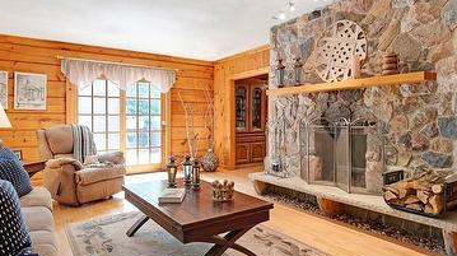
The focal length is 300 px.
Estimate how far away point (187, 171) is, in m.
2.807
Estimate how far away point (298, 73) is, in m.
3.880
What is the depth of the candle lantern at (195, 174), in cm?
277.0
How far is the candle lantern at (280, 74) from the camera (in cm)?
407.0
